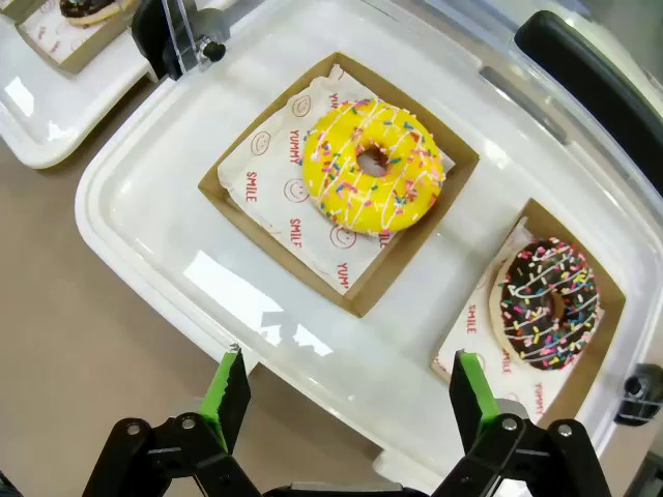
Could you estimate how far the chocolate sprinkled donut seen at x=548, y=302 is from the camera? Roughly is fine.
Its depth is about 0.23m.
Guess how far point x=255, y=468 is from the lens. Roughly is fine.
The depth is 0.23m.
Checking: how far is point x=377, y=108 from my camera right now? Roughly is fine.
I'd estimate 0.24m.
